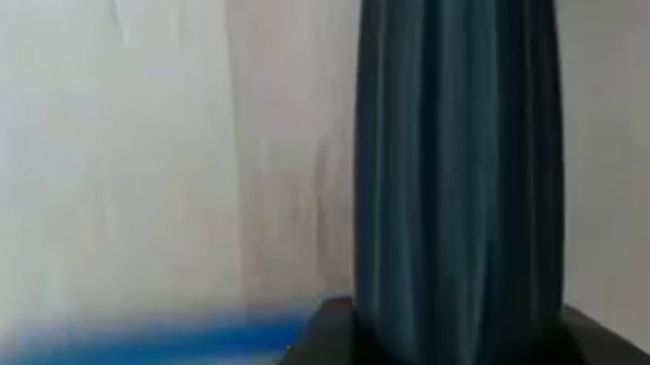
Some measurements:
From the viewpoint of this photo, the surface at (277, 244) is 0.125 m away.
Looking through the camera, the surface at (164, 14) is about 0.129 m away.
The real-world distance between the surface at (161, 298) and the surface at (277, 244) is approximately 0.022 m.
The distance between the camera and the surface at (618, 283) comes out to 0.123 m.
